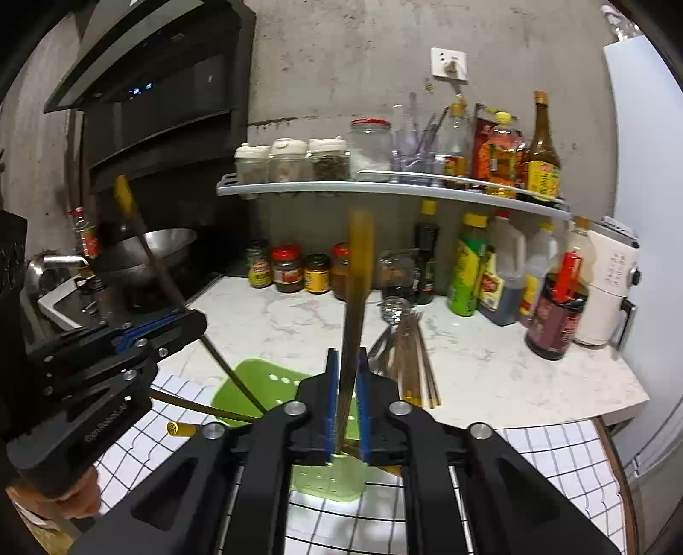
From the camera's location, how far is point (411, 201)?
23.25 inches

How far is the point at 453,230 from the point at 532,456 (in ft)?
1.670

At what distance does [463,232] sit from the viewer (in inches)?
21.63

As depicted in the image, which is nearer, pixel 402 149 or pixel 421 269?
pixel 402 149

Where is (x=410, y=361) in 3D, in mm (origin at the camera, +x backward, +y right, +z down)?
(-448, 117, 126)

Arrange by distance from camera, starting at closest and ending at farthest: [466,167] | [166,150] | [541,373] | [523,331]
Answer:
1. [541,373]
2. [466,167]
3. [523,331]
4. [166,150]

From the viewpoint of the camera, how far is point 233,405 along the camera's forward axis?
225 mm

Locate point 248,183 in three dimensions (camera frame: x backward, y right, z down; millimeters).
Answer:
(-547, -224, -251)

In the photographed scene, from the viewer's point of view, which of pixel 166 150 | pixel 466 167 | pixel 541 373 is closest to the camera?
pixel 541 373

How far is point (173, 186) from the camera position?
655mm

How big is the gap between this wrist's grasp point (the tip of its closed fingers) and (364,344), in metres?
0.383

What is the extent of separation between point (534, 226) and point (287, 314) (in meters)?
0.633

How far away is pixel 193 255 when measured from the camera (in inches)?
26.08

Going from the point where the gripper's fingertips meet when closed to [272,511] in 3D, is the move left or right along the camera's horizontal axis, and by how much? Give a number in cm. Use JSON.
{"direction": "left", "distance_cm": 1.7}

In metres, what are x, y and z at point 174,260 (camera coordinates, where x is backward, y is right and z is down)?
(-0.582, -0.445, -0.080)

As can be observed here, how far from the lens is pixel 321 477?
207mm

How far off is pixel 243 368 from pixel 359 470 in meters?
0.153

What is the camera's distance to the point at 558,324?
0.393 metres

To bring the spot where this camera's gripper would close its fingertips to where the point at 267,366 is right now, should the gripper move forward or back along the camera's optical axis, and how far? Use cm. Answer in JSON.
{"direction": "forward", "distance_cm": 13.1}

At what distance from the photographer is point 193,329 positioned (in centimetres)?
14.2

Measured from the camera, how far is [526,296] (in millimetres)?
527

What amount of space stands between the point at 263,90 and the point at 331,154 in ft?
1.023

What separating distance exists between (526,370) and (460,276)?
0.265 metres

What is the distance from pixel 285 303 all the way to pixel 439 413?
1.452ft

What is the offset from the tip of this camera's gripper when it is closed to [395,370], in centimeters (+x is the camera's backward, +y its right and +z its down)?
(-29.8, 8.5, 9.8)

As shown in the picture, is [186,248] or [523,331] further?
[186,248]
